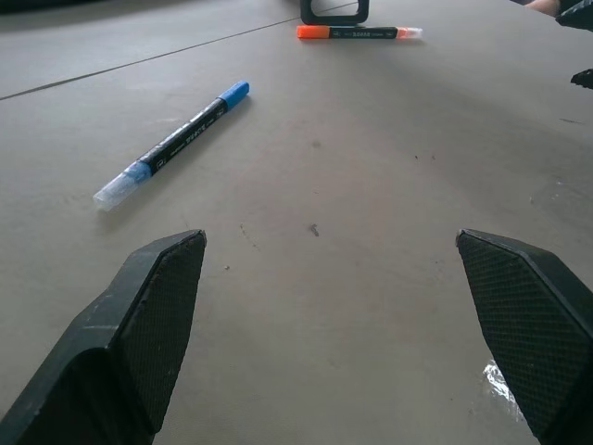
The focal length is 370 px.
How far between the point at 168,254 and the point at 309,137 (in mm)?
190

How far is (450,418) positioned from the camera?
13.8cm

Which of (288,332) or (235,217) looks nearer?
(288,332)

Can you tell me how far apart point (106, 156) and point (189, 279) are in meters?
0.158

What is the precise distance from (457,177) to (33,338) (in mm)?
245

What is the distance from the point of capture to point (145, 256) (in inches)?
2.96

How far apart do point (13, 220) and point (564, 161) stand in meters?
0.359

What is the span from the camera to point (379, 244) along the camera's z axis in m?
0.194

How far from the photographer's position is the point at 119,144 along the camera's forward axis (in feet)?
0.716

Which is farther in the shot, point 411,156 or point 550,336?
point 411,156

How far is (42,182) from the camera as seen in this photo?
0.190m

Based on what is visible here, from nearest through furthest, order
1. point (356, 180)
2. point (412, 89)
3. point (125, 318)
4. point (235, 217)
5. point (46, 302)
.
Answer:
point (125, 318) < point (46, 302) < point (235, 217) < point (356, 180) < point (412, 89)

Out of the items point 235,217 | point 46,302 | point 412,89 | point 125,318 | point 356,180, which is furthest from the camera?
point 412,89

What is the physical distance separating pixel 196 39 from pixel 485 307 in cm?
32.9

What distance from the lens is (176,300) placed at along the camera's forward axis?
3.08 inches

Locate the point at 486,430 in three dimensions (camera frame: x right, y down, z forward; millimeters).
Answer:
(72, 79, 137)

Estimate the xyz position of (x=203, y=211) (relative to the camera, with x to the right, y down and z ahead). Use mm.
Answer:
(-49, -6, 193)

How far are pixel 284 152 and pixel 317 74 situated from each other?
0.383 feet

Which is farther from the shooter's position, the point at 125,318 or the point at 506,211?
the point at 506,211

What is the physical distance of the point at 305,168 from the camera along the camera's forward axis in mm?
229

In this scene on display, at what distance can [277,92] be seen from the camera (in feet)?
0.935

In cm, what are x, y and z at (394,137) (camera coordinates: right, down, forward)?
(7.1, -6.3, 26.6)

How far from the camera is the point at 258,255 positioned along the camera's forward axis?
178 millimetres
